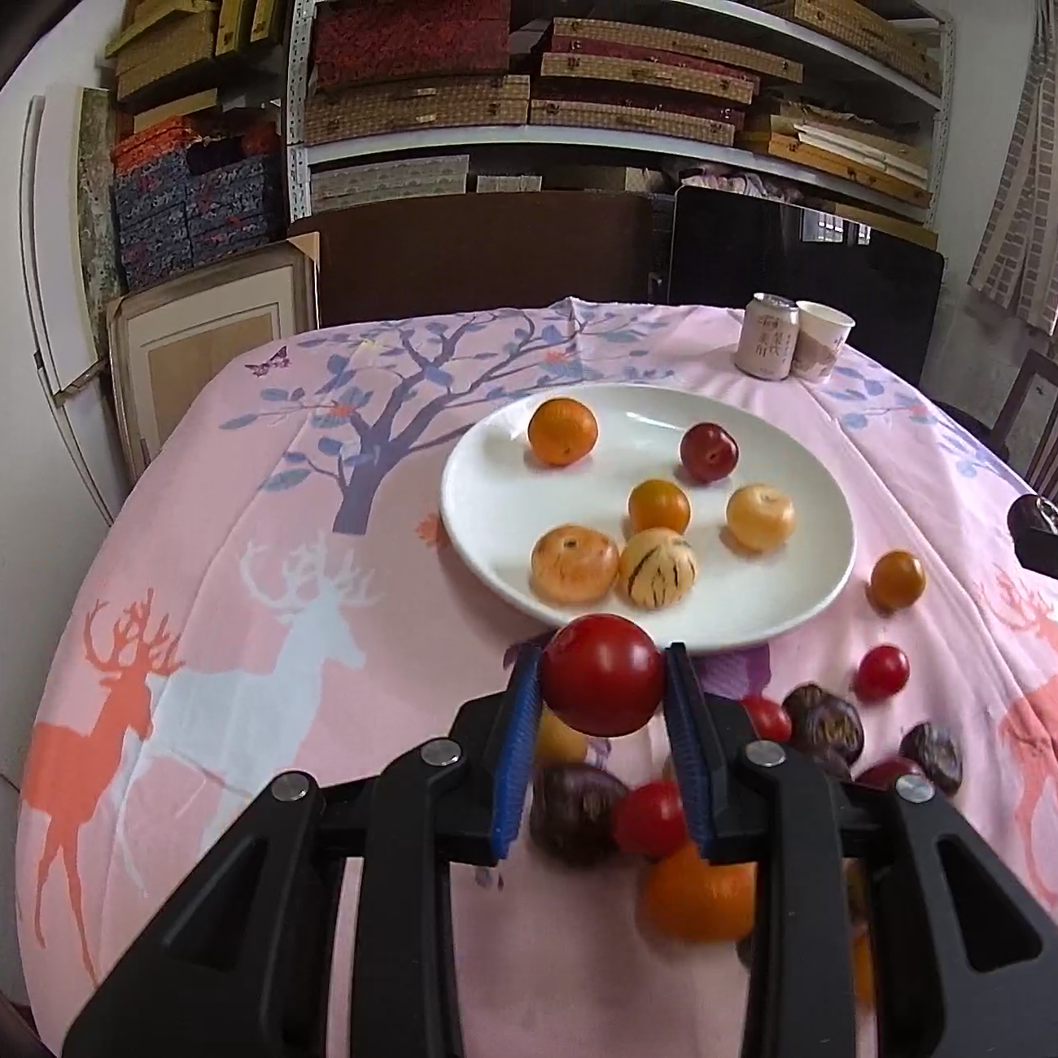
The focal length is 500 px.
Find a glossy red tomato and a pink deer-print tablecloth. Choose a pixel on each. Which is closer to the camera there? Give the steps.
Glossy red tomato: pixel (603, 686), depth ≈ 10.1 cm
Pink deer-print tablecloth: pixel (200, 618), depth ≈ 21.8 cm
Compare the depths: 10.1 < 21.8
Closer: glossy red tomato
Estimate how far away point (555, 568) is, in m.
0.241
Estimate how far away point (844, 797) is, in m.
0.068
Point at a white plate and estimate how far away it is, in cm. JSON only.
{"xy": [478, 505], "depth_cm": 29.1}
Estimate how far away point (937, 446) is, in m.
0.426
